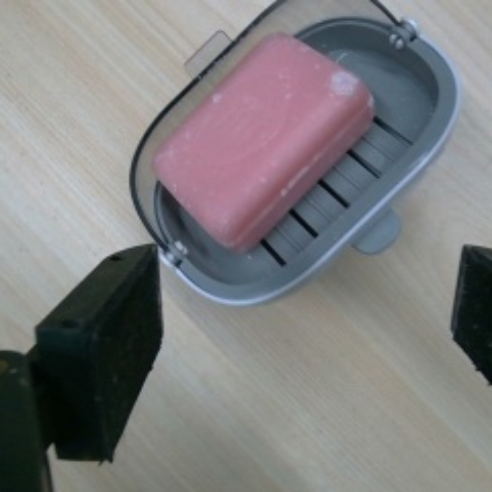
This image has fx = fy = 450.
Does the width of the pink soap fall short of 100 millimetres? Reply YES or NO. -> YES
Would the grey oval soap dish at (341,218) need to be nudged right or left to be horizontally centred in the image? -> left
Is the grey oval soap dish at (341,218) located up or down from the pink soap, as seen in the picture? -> down
